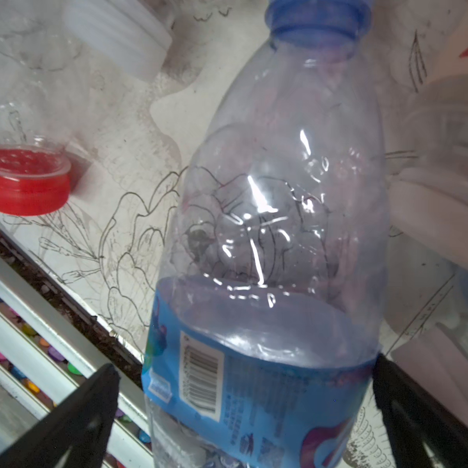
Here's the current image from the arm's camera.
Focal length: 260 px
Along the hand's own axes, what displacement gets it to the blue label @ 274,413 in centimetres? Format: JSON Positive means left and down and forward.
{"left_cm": -1, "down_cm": 1, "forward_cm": -1}
